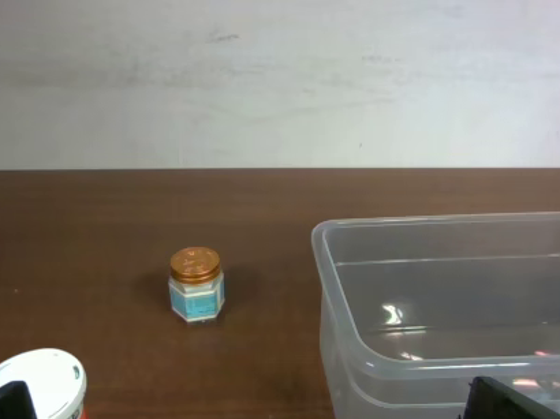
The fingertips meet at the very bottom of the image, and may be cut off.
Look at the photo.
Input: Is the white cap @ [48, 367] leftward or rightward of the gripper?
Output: left
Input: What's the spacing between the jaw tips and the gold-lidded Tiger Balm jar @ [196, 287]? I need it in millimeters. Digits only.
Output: 249
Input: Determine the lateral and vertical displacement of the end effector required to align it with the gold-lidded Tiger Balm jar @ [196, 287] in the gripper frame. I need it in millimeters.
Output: left 44; down 105
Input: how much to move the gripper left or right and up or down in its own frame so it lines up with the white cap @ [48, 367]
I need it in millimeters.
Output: left 75; down 39
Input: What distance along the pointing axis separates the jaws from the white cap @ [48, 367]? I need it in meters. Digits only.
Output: 0.055
